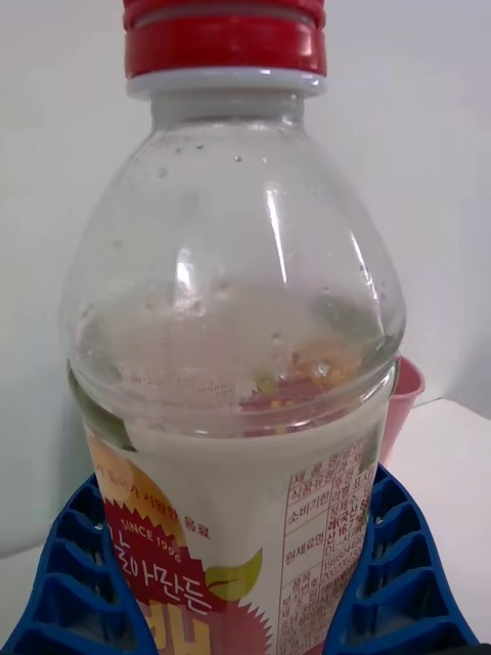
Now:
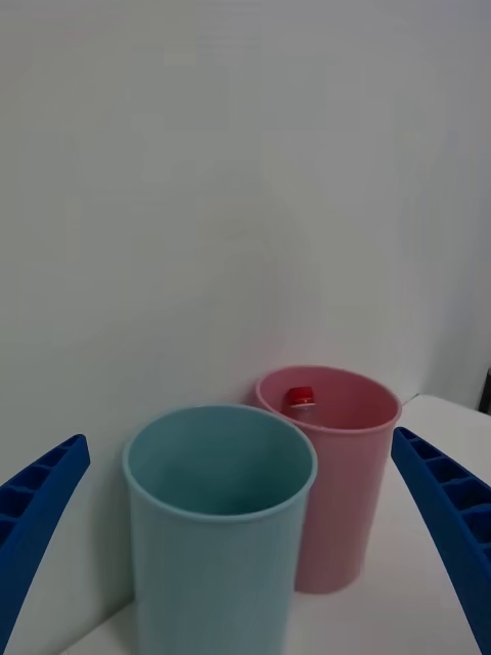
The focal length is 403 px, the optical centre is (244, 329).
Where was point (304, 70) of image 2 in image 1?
out of view
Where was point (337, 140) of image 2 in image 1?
[417, 72]
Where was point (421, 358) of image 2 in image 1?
[456, 359]
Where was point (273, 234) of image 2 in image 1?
[322, 163]
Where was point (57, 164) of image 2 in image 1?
out of view
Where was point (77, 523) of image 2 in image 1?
[46, 423]
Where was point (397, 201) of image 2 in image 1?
[469, 169]
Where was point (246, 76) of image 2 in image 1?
out of view
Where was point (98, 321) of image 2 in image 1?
[104, 201]
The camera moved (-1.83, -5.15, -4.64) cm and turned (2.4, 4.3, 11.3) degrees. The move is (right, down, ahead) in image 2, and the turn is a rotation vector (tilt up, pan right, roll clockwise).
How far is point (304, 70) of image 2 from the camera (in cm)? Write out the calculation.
Match in image 1: out of view, so can't triangulate
Estimated depth ≈ 42.9 cm
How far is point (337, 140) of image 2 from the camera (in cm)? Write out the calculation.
Match in image 1: (417, 72)
Lens distortion: small
With the camera's turn undone = (417, 72) rotated by (-2.4, -4.3, -11.3) degrees = (330, 76)
Shift in y = 76 − 140 = -64 px
Pixels from centre = 76 − 329 = -253 px
Depth = (focal length × move down − pixels from centre × move ahead) ÷ shift = (403 × (-5.15) − (-253) × (-4.64)) ÷ (-64) = (-2075.45 − 1173.92) ÷ (-64) = -3249.37 ÷ (-64) = 50.8 cm
